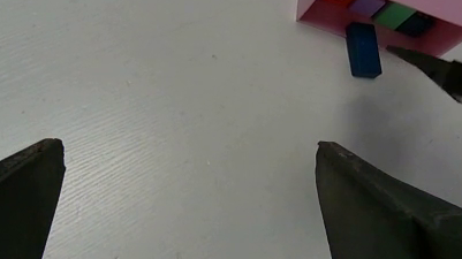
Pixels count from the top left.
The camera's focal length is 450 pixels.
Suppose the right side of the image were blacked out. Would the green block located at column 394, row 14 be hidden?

Yes

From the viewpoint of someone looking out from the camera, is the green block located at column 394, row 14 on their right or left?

Right

